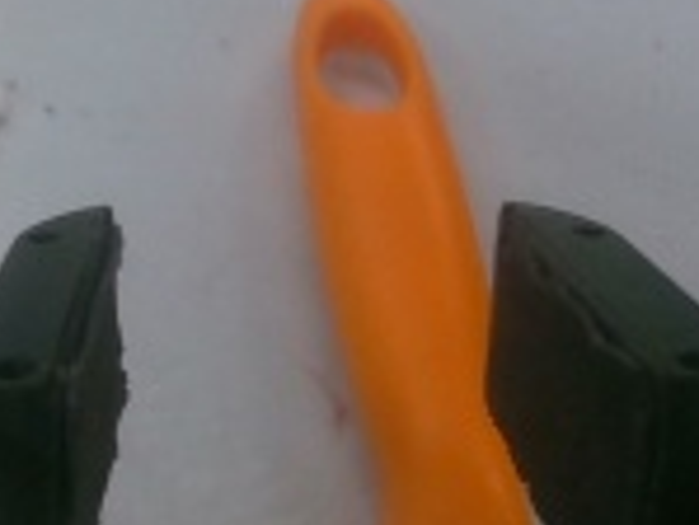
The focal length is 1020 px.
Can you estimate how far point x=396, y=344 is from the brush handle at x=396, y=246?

~1.8 centimetres

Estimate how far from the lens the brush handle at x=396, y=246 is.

~16.7 centimetres

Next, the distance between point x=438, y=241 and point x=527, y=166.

~2.7 centimetres

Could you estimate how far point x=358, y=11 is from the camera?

~19.7 centimetres

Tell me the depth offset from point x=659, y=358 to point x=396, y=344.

~8.4 centimetres

